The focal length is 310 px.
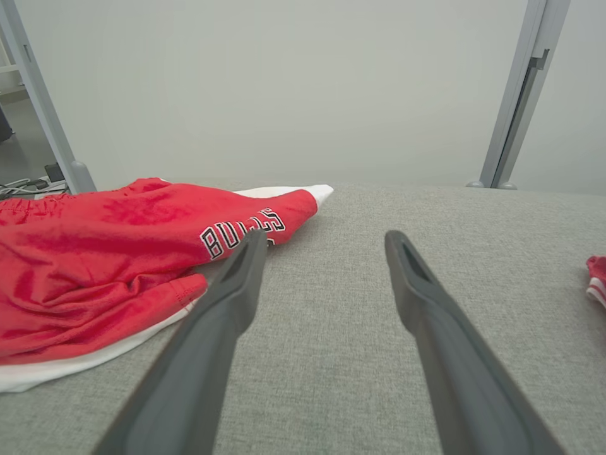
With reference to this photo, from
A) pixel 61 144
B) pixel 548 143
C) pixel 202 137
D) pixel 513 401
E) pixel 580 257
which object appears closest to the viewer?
pixel 513 401

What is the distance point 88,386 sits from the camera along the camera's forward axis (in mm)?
184

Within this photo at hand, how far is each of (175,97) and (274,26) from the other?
0.263 metres

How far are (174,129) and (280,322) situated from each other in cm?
64.6

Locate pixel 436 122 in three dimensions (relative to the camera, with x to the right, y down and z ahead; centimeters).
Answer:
(26.8, -21.0, 58.9)

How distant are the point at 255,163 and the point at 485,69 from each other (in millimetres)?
506

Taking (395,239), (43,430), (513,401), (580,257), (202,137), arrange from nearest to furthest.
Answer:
(513,401) < (395,239) < (43,430) < (580,257) < (202,137)

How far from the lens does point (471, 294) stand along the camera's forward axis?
210 millimetres

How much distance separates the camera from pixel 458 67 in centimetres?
52.6

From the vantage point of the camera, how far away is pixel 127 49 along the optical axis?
0.634 metres

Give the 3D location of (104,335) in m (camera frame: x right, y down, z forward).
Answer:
(-0.118, 0.065, 0.195)

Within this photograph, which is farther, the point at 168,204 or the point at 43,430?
the point at 168,204

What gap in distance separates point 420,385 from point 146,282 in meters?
0.183

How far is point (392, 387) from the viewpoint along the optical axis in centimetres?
16.5

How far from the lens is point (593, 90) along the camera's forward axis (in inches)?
19.45

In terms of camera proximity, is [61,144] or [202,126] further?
[61,144]

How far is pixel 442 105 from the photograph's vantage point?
1.867 ft

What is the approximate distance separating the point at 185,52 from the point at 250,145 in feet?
0.705

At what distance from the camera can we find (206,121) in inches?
27.12

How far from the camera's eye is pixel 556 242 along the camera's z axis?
9.91 inches

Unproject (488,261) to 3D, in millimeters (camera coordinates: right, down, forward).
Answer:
(150, 28, 236)

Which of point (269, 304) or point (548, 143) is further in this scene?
point (548, 143)

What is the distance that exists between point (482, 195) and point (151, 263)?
0.332 meters
